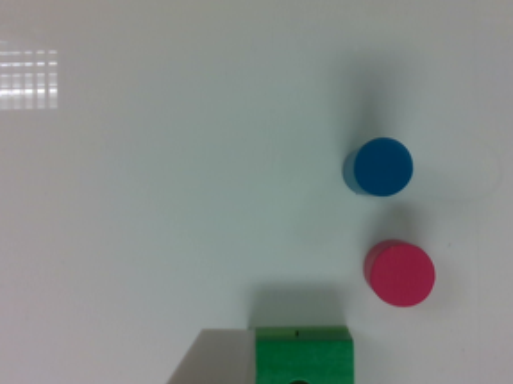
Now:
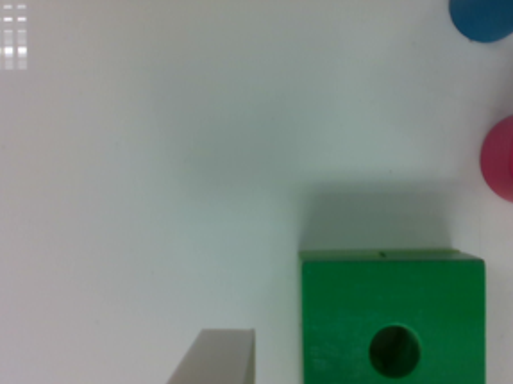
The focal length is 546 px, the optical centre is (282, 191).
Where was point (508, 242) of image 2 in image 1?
[382, 321]
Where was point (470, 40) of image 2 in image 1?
[356, 193]
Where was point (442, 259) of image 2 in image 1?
[329, 339]
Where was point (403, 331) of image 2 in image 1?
[306, 382]
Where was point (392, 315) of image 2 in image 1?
[297, 373]
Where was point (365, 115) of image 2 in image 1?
[289, 240]
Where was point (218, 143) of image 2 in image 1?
[195, 258]
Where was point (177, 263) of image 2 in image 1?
[169, 334]
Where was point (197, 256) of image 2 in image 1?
[181, 330]
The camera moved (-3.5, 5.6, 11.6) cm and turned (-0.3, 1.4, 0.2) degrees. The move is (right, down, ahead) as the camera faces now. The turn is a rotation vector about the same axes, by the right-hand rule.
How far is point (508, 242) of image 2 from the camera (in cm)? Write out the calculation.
Match in image 1: (382, 321)
Lens distortion: small
Corrected for the turn = (382, 321) rotated by (0.3, -1.4, -0.2) degrees = (369, 317)
Parallax in x = 369 - 508 = -139 px
Pixels from centre = 369 - 282 = 87 px
Depth = (focal length * move right - pixels from centre * move ahead) / parallax = (546 * (-3.5) - 87 * 11.6) / (-139) = (-1911 - 1009.2) / (-139) = -2920.2 / (-139) = 21.0 cm
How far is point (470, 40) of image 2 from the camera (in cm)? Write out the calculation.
Match in image 1: (356, 193)
Lens distortion: small
Corrected for the turn = (356, 193) rotated by (0.3, -1.4, -0.2) degrees = (342, 190)
Parallax in y = 190 - 40 = 150 px
Pixels from centre = 190 - 191 = -1 px
Depth = (focal length * move down - pixels from centre * move ahead) / parallax = (546 * 5.6 - (-1) * 11.6) / 150 = (3057.6 - (-11.6)) / 150 = 3069.2 / 150 = 20.5 cm
